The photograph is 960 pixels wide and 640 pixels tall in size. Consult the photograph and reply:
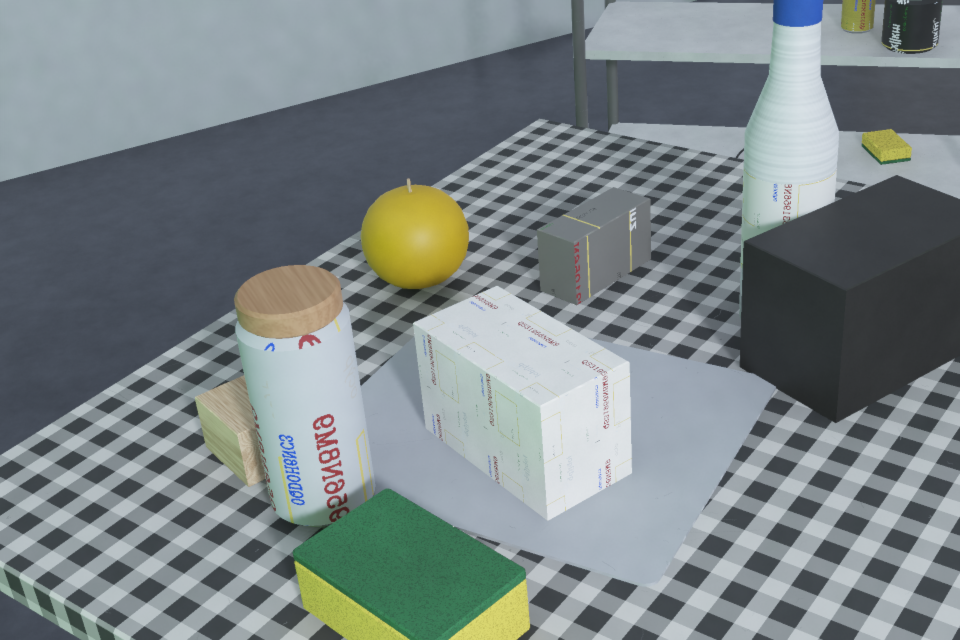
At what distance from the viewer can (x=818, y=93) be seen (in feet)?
2.65

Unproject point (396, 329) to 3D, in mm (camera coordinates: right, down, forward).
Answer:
(-61, 7, 930)

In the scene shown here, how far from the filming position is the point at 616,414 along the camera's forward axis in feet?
2.40

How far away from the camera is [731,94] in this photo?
3.28m

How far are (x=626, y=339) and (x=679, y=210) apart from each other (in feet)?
0.67

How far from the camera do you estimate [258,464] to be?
77.7 cm

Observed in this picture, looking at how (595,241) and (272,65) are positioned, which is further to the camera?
(272,65)

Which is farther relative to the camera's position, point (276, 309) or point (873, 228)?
point (873, 228)

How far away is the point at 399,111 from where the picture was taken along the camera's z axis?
11.014ft

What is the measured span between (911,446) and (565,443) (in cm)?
21.7

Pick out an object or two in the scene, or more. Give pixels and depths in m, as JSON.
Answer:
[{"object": "box", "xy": [594, 245], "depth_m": 0.931}]

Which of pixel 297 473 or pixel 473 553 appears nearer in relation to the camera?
pixel 473 553

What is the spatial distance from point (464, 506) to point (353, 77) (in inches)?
113.52

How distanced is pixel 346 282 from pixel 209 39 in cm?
244.1

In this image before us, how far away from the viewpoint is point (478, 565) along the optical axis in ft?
2.12

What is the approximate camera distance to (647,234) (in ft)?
3.20

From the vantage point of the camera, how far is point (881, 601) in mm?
660

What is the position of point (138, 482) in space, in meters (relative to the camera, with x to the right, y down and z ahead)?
(-0.212, 0.101, 0.797)
